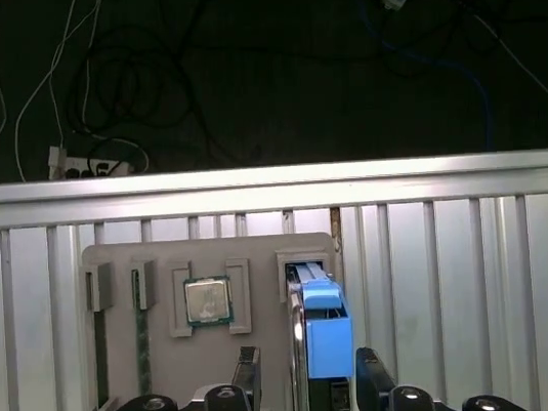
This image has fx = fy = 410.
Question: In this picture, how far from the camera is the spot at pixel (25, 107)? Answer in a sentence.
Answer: That's 1201 millimetres.

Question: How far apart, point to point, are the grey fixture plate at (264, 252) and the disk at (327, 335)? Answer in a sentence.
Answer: I'd say 157 millimetres.

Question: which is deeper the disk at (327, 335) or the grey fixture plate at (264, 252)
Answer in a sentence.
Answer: The grey fixture plate is farther.

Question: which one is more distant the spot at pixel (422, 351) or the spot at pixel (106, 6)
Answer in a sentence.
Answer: I think the spot at pixel (106, 6).

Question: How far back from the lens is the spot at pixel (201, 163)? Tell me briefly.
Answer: Depth: 1176 millimetres.

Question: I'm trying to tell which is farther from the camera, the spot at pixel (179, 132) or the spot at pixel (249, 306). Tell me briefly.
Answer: Farther: the spot at pixel (179, 132)

